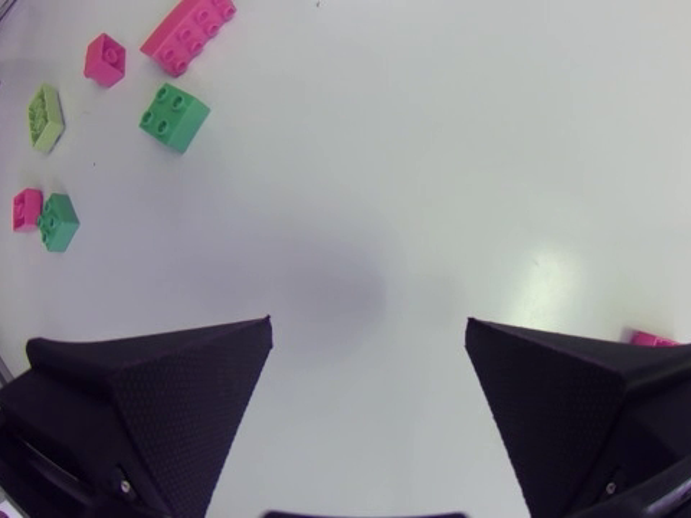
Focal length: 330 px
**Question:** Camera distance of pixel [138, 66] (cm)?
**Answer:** 17.7 centimeters

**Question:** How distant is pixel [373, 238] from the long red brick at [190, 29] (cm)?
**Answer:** 16.9 centimeters

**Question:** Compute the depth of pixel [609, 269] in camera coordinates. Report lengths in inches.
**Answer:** 5.9 inches

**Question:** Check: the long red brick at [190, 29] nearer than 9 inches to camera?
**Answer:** yep

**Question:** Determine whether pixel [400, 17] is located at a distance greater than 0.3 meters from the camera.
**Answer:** nope

